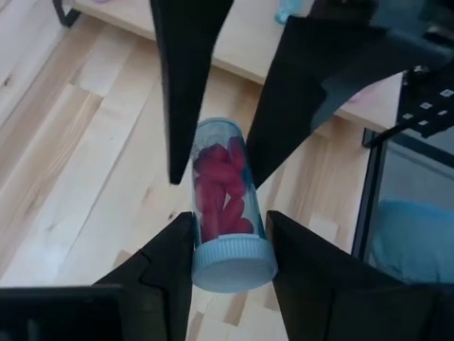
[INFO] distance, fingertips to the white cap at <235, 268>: 24 millimeters.
